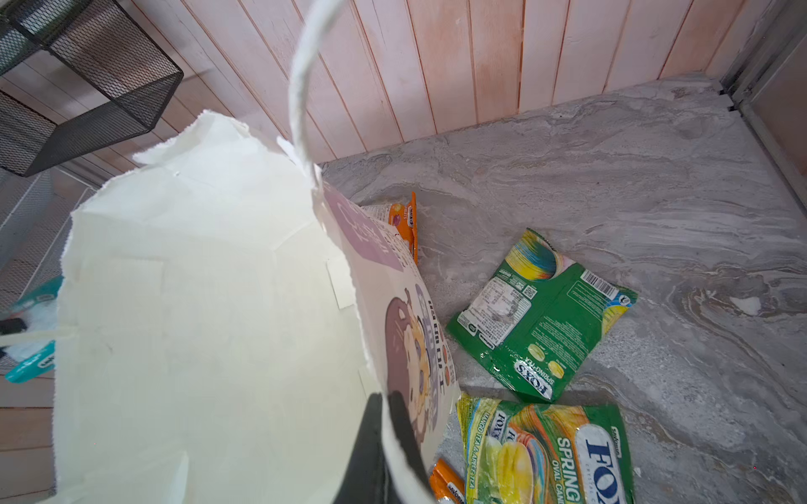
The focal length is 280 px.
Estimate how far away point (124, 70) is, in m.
0.465
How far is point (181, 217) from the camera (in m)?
0.199
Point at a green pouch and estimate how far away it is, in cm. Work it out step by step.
Pixel: (544, 310)
Opposite edges: (492, 374), (581, 265)
Size in the image = sqrt((581 - 492)^2 + (374 - 265)^2) = 141 px
Real size ≈ 16.0 cm
Depth = focal length * real size / size in the image = 280 * 16.0 / 141 = 31.8 cm
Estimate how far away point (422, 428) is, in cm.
11.1
